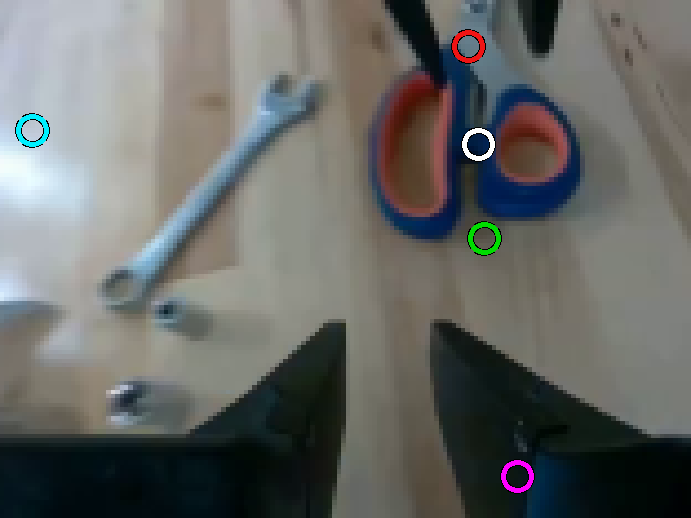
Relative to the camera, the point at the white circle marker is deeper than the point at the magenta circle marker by 118 millimetres.
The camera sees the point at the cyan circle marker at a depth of 280 millimetres.
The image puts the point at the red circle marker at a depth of 198 millimetres.
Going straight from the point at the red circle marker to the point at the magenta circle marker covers 184 millimetres.
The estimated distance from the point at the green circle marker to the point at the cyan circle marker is 271 millimetres.
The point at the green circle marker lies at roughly 175 millimetres from the camera.
